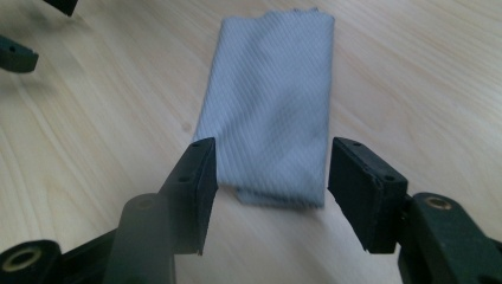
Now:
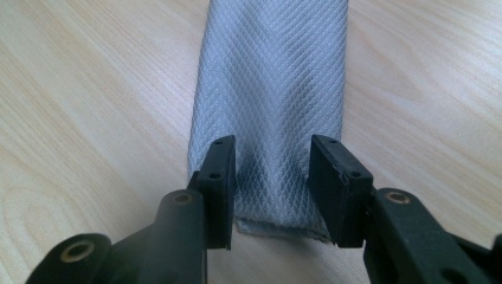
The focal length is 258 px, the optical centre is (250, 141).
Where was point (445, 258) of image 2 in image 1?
on the gripper
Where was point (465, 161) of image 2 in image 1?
out of view
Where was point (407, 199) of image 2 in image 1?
on the gripper
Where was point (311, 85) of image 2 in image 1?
moved
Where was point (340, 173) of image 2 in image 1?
on the gripper
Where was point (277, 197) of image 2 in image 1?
moved
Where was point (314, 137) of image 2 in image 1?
on the gripper
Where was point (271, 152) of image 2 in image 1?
moved
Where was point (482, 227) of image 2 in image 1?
out of view
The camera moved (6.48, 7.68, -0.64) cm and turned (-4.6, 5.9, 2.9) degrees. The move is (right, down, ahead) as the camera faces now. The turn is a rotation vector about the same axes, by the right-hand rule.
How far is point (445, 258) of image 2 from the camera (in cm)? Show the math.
Match in image 1: it moves with the camera, so can't triangulate
Depth ≈ 4.8 cm
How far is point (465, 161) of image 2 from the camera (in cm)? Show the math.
Match in image 1: out of view, so can't triangulate
Depth ≈ 12.3 cm
